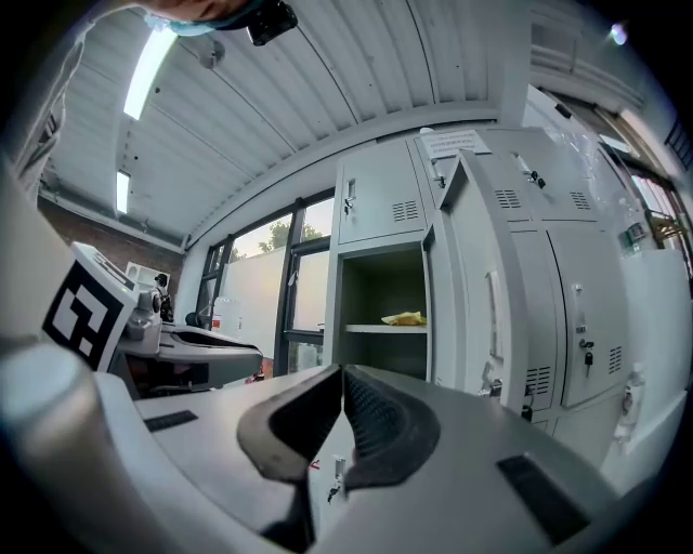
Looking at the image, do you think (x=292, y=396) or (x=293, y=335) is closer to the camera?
(x=292, y=396)

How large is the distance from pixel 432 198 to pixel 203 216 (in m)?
3.69

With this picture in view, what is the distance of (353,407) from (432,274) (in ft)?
1.11

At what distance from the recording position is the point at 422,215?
15.62 inches

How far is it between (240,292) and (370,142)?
228.1cm

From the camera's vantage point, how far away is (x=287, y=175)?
5.226 feet

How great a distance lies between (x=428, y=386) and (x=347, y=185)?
62.8 centimetres

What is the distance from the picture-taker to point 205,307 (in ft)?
8.16

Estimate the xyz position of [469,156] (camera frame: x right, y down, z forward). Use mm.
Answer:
(150, -152, 143)

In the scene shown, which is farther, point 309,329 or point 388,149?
point 309,329

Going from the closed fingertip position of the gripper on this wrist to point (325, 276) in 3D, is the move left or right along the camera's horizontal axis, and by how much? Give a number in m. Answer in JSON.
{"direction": "left", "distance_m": 0.172}

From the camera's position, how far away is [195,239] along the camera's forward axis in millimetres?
2710

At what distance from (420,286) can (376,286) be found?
0.22m

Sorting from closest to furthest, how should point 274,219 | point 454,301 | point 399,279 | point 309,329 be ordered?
point 454,301 → point 399,279 → point 309,329 → point 274,219

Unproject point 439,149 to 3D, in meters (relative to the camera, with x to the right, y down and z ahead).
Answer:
(0.310, -0.440, 0.418)

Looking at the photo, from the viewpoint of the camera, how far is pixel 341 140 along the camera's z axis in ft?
4.03

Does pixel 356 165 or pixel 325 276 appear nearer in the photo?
pixel 356 165

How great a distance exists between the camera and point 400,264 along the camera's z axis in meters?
0.60

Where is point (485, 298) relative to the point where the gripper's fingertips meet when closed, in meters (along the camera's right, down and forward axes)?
(0.159, -0.034, 0.040)

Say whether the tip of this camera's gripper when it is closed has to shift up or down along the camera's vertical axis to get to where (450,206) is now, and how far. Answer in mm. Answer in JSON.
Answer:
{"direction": "up", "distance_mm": 176}

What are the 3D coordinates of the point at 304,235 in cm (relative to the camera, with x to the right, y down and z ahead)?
(-45.0, -49.2, 170.3)

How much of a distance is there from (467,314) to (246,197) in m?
2.52

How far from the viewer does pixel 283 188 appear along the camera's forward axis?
67.04 inches

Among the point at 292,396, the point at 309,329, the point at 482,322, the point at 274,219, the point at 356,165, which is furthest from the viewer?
the point at 274,219

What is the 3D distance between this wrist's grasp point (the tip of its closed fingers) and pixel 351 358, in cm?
44.7

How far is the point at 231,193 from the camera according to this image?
196.1cm

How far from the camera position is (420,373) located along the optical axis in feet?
2.00
